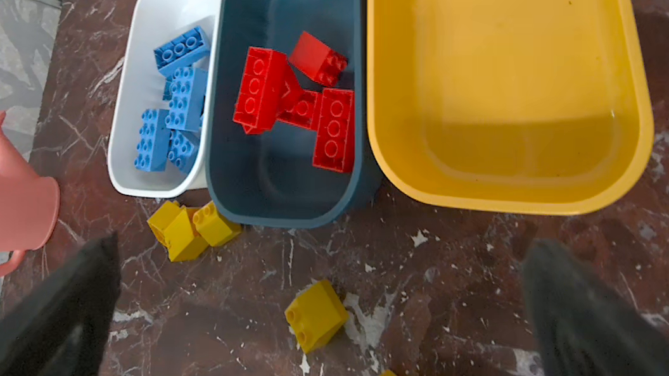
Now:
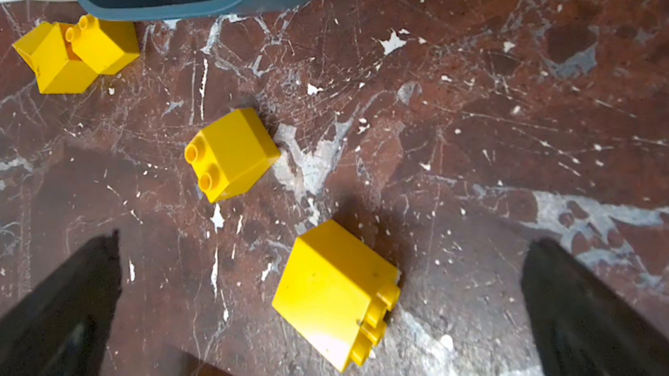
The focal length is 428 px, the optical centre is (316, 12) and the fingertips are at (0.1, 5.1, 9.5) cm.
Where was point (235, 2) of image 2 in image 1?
[326, 221]
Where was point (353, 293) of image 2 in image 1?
out of view
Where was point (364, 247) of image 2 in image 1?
out of view
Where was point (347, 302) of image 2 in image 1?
out of view
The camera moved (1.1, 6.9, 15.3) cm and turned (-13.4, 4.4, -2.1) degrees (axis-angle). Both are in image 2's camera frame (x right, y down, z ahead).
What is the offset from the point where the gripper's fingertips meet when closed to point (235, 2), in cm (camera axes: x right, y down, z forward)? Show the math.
Same point in image 1: (326, 221)
Lens distortion: small, but non-square pixels can throw off triangulation
Depth ≈ 17.6 cm
Right of the camera = (x - centre x) * depth / focal length = (235 - 316) * 17.6 / 428 = -3.3 cm
Down from the camera = (y - centre y) * depth / focal length = (2 - 12) * 17.6 / 428 = -0.4 cm
Offset = (right, down, depth) - fingertips = (-3.3, -0.4, 17.6) - (0.1, 5.1, 9.5) = (-3.4, -5.5, 8.1) cm
Would closing now pinch that exact spot? no
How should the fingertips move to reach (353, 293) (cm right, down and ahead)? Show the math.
Same point in image 1: out of view, so can't triangulate
Depth ≈ 17.2 cm
Right of the camera ≈ 1.5 cm
Down from the camera ≈ 10.5 cm
Offset = (right, down, depth) - fingertips = (1.5, 10.5, 17.2) - (0.1, 5.1, 9.5) = (1.4, 5.4, 7.7) cm
Would closing now pinch that exact spot? no
